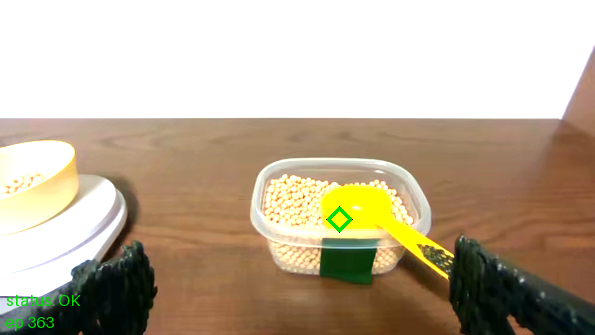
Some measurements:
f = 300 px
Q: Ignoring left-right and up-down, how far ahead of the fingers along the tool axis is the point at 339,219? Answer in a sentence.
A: The along-axis distance from the fingertips to the point at 339,219 works out to 0.148 meters.
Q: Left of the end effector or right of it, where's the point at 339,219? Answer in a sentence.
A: In the photo, the point at 339,219 is found to the right of the gripper.
